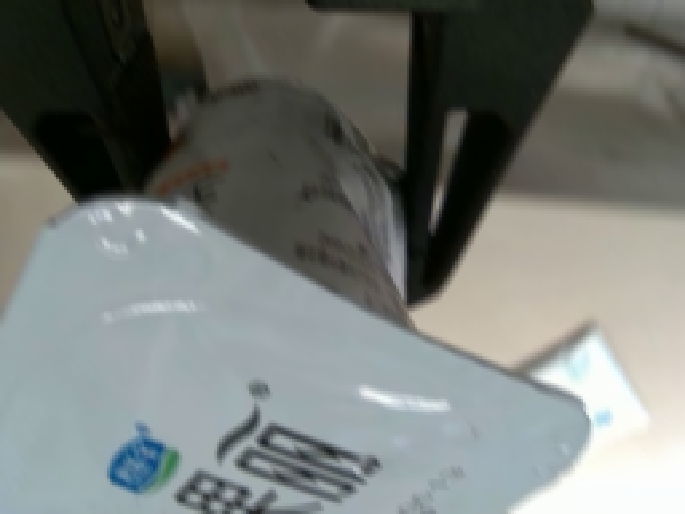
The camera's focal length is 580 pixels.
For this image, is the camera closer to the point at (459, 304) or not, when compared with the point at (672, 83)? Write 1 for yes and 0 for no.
1
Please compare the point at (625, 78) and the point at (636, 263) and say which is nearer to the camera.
point at (636, 263)
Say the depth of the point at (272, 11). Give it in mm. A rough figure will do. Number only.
685
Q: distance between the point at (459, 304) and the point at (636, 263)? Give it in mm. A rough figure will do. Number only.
97
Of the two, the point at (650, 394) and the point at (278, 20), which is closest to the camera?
point at (650, 394)
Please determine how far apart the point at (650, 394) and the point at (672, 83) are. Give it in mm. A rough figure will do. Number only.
579
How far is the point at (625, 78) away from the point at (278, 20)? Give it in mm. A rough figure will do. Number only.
461
